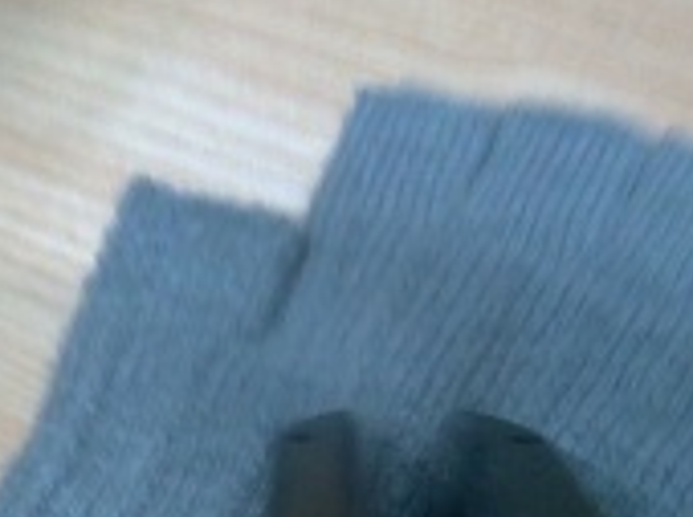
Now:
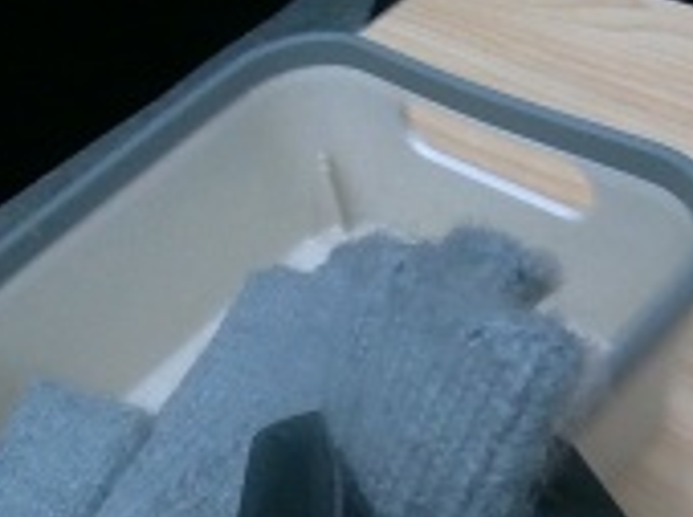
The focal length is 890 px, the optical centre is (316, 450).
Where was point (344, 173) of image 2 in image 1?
out of view
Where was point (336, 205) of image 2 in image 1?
out of view
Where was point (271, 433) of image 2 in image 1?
moved
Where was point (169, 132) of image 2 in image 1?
out of view
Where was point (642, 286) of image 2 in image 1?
out of view
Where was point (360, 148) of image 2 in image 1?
out of view
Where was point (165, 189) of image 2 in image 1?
out of view
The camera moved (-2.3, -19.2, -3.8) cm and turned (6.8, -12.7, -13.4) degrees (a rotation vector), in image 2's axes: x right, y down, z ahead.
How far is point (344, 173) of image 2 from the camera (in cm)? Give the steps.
Same point in image 1: out of view, so can't triangulate
Depth ≈ 36.6 cm
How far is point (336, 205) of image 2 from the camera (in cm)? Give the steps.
Same point in image 1: out of view, so can't triangulate
Depth ≈ 38.1 cm
